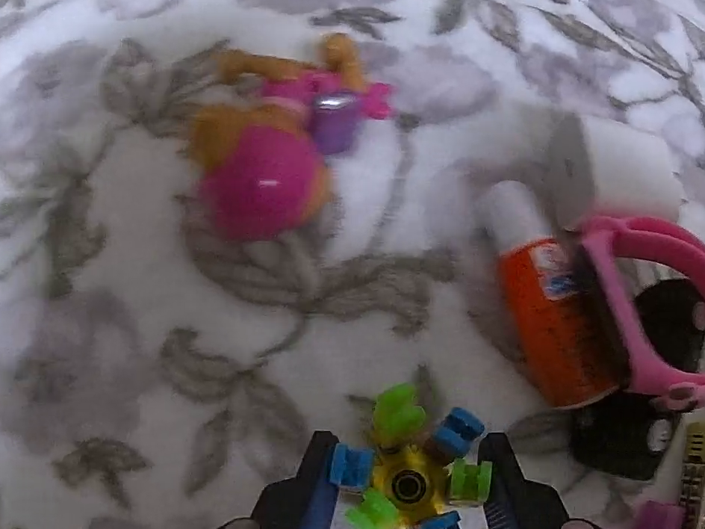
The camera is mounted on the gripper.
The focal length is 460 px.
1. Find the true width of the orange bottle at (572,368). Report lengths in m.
0.022 metres
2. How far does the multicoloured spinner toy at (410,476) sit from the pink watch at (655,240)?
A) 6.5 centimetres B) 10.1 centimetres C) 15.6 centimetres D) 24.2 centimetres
B)
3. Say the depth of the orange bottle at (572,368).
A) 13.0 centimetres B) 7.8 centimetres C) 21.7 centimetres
A)
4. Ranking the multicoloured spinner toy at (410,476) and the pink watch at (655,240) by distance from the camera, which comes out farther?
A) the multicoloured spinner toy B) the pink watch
B)
